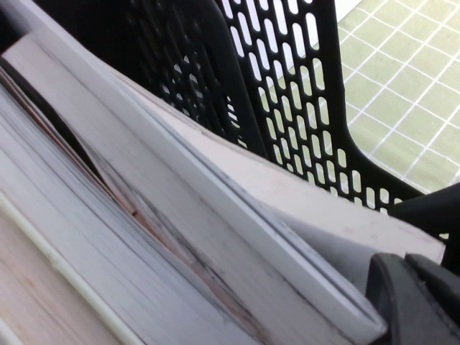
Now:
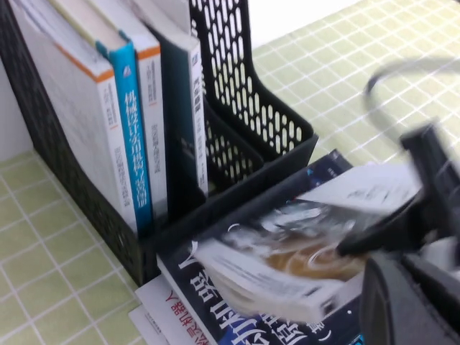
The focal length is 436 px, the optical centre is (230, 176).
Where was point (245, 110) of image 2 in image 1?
[332, 186]
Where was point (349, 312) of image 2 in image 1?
out of view
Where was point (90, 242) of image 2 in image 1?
out of view
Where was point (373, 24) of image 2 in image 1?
out of view
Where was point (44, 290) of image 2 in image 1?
out of view
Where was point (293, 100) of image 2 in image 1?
[384, 140]
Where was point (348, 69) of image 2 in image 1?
[442, 69]
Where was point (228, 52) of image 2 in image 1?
[301, 116]
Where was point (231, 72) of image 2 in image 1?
[303, 139]
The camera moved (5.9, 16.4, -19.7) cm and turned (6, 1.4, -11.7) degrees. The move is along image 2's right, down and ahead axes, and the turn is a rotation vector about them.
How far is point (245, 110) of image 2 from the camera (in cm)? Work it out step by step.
In image 1: (332, 186)
Lens distortion: small
Without the rotation = (332, 186) rotated by (-6, -1.4, 11.7) degrees = (313, 251)
Disparity in y = 251 - 110 = 141 px
Pixels from centre = 251 - 176 = 75 px
Depth = (focal length * move down - pixels from centre * move ahead) / disparity = (436 * 16.4 - 75 * (-19.7)) / 141 = (7150.4 - (-1477.5)) / 141 = 8627.9 / 141 = 61.2 cm
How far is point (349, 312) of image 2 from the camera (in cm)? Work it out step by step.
In image 1: out of view, so can't triangulate
Depth by eye: about 40.1 cm
